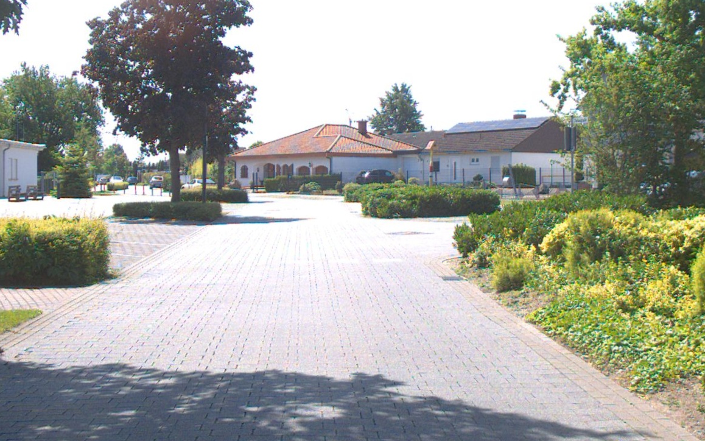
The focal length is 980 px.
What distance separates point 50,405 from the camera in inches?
265

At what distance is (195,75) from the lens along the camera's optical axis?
34.0m

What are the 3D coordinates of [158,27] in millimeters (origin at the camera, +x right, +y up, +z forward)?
(-6837, 6496, 34242)

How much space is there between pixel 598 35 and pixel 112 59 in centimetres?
1682

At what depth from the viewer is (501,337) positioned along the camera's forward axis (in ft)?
30.4

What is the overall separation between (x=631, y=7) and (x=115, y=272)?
2048 centimetres

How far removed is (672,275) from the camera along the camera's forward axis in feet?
32.1

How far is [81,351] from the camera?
8.85 meters

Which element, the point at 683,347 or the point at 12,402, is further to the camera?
the point at 683,347

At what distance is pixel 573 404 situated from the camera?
679 cm

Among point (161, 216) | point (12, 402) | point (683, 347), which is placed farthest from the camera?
point (161, 216)

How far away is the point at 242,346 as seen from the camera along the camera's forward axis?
28.8 feet

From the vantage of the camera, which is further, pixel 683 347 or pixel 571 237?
pixel 571 237

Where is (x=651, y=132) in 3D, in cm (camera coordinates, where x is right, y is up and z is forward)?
(870, 245, 2880)

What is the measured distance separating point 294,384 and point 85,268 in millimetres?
8067

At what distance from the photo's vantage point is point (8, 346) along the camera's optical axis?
896 centimetres

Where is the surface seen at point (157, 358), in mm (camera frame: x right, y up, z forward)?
(-1677, -1130, 8472)

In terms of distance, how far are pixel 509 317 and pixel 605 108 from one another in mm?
18634

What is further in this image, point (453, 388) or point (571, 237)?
point (571, 237)

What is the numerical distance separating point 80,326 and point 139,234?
1567 cm

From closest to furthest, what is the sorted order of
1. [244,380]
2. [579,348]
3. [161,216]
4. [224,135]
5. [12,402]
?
[12,402] < [244,380] < [579,348] < [161,216] < [224,135]

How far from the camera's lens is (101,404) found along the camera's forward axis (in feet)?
22.0

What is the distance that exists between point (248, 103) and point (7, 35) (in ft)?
169
